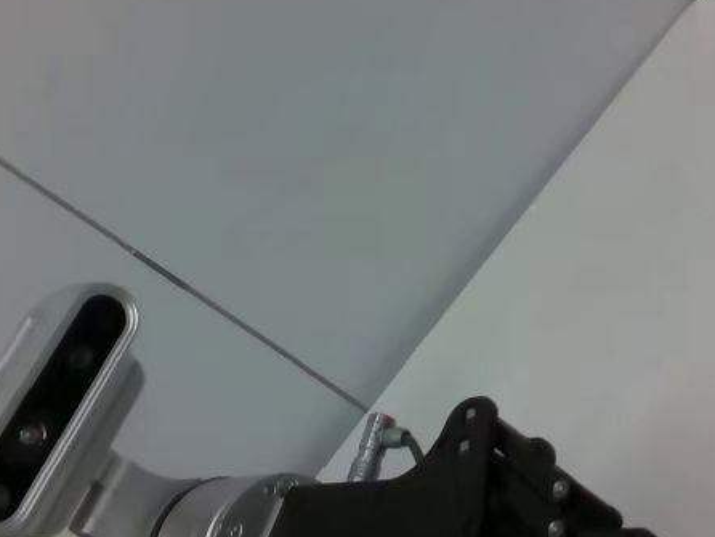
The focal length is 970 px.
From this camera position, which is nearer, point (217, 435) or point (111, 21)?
point (111, 21)

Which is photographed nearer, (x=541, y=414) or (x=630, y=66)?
(x=541, y=414)

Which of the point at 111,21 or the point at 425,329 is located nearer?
the point at 111,21

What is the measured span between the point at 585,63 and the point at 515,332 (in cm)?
22.6

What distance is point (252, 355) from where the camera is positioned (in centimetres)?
70.4

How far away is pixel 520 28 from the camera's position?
709 millimetres

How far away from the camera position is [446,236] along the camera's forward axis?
0.732 m

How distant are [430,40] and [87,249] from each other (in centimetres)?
28.0

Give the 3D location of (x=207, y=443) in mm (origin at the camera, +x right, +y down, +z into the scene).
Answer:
(-109, 127, 708)

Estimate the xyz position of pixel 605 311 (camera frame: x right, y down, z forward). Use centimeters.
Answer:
(14.8, 2.6, 58.7)

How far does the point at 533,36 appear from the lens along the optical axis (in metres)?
0.714

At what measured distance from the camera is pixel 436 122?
0.706 metres

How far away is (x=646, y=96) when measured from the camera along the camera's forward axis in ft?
2.277

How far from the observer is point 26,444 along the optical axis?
0.271 metres

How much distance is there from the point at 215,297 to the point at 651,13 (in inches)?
15.42

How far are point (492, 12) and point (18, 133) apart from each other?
1.115ft

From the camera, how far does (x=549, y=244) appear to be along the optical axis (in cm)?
67.7

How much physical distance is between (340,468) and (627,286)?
261 millimetres

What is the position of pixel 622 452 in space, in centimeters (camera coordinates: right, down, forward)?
(13.7, 9.5, 51.1)

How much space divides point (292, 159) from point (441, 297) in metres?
0.161

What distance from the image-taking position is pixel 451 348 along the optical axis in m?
0.693
